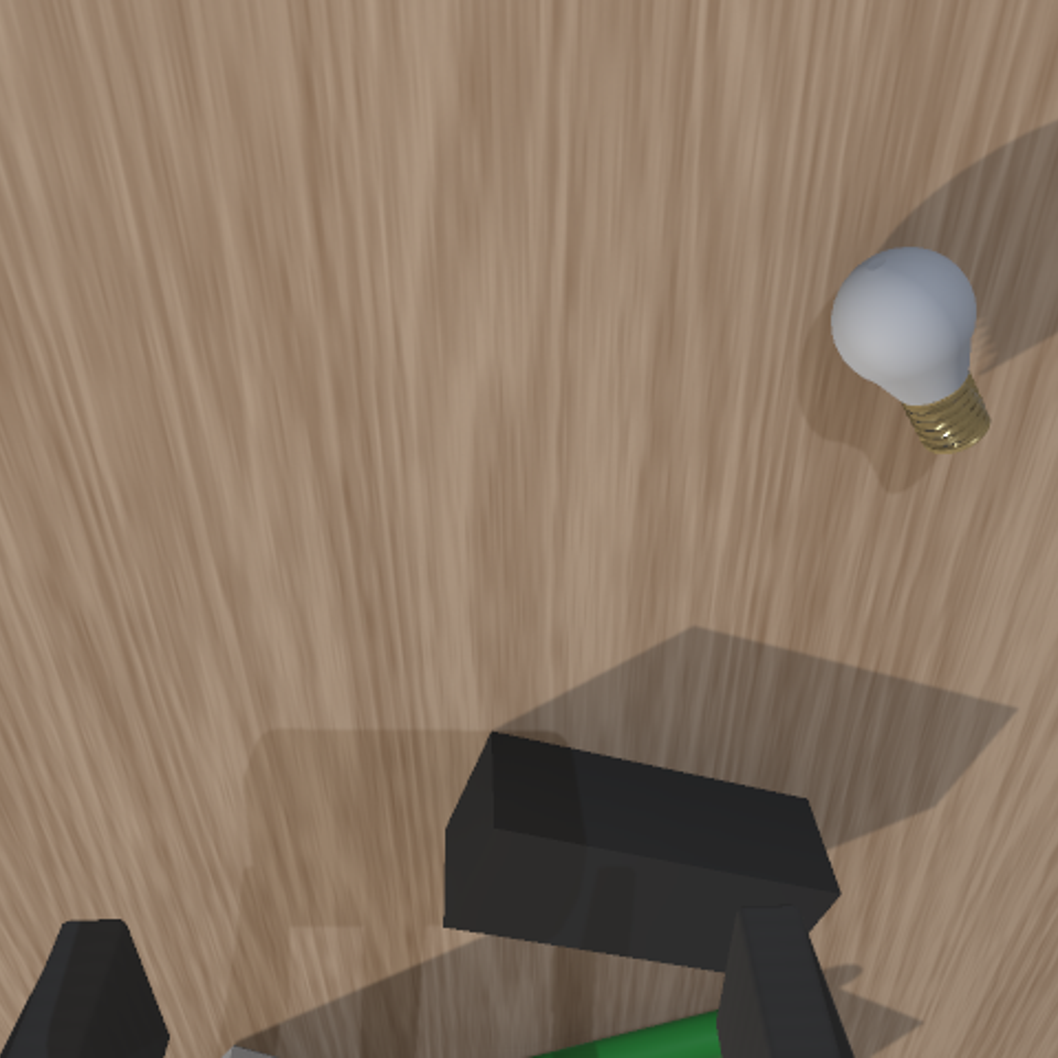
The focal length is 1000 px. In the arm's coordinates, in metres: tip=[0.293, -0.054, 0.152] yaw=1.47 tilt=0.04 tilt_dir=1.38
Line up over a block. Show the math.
Block: pixel (624, 854)
Spot straight below the gripper: (449, 543)
Gap right in the image ≈ 0.033 m
Gap up in the image ≈ -0.062 m
Image right, in the arm's axes = (cos(yaw), sin(yaw)) = (cos(1.47), sin(1.47)) = (0.101, 0.995)
Image up, in the arm's axes = (-sin(yaw), cos(yaw)) = (-0.995, 0.101)
Move = gap right × image right + gap up × image up = 0.033 × (0.101, 0.995) + (-0.062) × (-0.995, 0.101) = (0.065, 0.027) m
New position = tip + move = (0.293, -0.054) + (0.065, 0.027) = (0.358, -0.027) m
Distance to move = √(0.065² + 0.027²) = 0.070 m
Lined up to begin with (within 0.02 m)? 0.070 ≥ 0.02, so no
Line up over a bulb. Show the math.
Bulb: pixel (915, 342)
Spot straight below the gripper: (449, 543)
Gap right in the image ≈ 0.072 m
Gap up in the image ≈ 0.051 m
Image right, in the arm's axes = (cos(yaw), sin(yaw)) = (cos(1.47), sin(1.47)) = (0.101, 0.995)
Image up, in the arm's axes = (-sin(yaw), cos(yaw)) = (-0.995, 0.101)
Move = gap right × image right + gap up × image up = 0.072 × (0.101, 0.995) + 0.051 × (-0.995, 0.101) = (-0.043, 0.077) m
New position = tip + move = (0.293, -0.054) + (-0.043, 0.077) = (0.250, 0.023) m
Distance to move = √((-0.043)² + 0.077²) = 0.088 m
Lined up to begin with (within 0.02 m)? 0.088 ≥ 0.02, so no
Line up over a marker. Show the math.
Marker: pixel (653, 1041)
Spot straight below the gripper: (449, 543)
Gap right in the image ≈ 0.051 m
Gap up in the image ≈ -0.174 m
Image right, in the arm's axes = (cos(yaw), sin(yaw)) = (cos(1.47), sin(1.47)) = (0.101, 0.995)
Image up, in the arm's axes = (-sin(yaw), cos(yaw)) = (-0.995, 0.101)
Move = gap right × image right + gap up × image up = 0.051 × (0.101, 0.995) + (-0.174) × (-0.995, 0.101) = (0.178, 0.033) m
New position = tip + move = (0.293, -0.054) + (0.178, 0.033) = (0.471, -0.021) m
Distance to move = √(0.178² + 0.033²) = 0.181 m
Lined up to begin with (within 0.02 m)? 0.181 ≥ 0.02, so no
